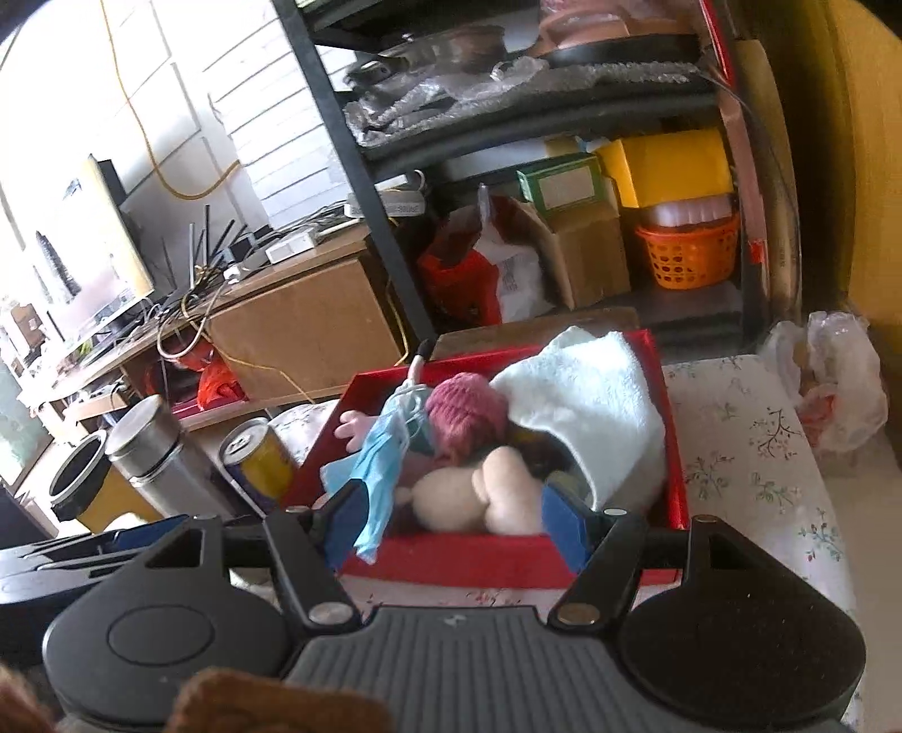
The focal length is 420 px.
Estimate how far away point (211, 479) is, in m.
0.282
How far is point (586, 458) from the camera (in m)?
0.206
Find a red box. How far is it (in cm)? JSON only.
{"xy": [461, 561], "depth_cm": 24.1}
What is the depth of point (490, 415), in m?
0.257
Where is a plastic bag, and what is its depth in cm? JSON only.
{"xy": [480, 278], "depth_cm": 69.2}
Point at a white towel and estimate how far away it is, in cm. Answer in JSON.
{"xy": [584, 390], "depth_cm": 24.6}
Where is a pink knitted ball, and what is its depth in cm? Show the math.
Location: (468, 416)
Edges: (433, 432), (502, 394)
Span in pixels = sqrt((502 - 433)^2 + (432 - 394)^2) = 79 px
Actual span: about 5.0 cm
Depth = focal length * actual span / span in pixels = 420 * 5.0 / 79 = 26.6 cm
